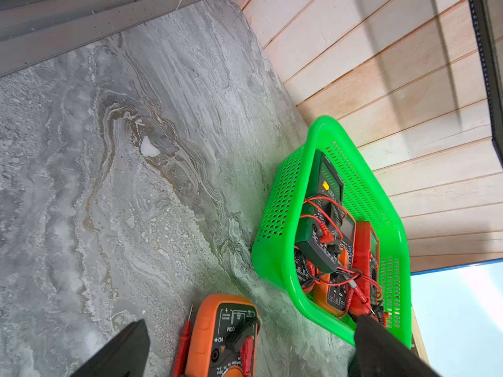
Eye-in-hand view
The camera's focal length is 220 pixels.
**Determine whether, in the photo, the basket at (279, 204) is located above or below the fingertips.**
Above

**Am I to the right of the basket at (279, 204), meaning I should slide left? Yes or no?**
No

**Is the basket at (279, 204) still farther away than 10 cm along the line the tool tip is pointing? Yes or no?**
Yes

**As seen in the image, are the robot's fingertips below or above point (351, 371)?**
Above

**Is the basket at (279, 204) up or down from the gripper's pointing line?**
Down

